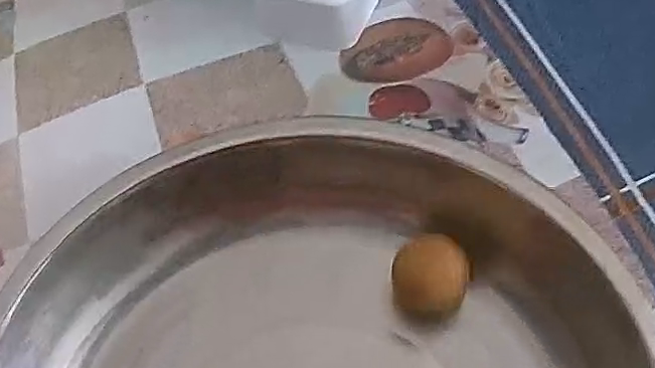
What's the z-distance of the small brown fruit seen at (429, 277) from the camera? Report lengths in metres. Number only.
0.201
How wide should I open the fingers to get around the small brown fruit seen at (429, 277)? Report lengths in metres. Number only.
0.027
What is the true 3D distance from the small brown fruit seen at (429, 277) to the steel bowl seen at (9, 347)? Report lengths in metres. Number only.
0.147
